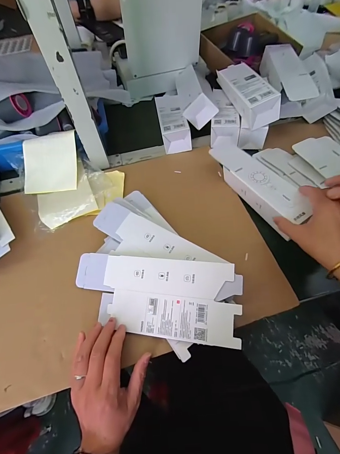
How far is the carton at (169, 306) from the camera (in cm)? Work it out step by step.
Edges: (78, 267), (234, 279)
Real size ≈ 25.5 cm
Size in pixels = √((234 − 78)² + (279 − 267)²) = 156 px
Focal length ≈ 240 px
Distance from the camera = focal length × real size / size in pixels = 240 × 25.5 / 156 = 39.2 cm
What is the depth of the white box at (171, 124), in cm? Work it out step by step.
Edges: (166, 94), (178, 153)
Real size ≈ 15.4 cm
Size in pixels = √((178 − 166)² + (153 − 94)²) = 60 px
Distance from the camera = focal length × real size / size in pixels = 240 × 15.4 / 60 = 61.6 cm
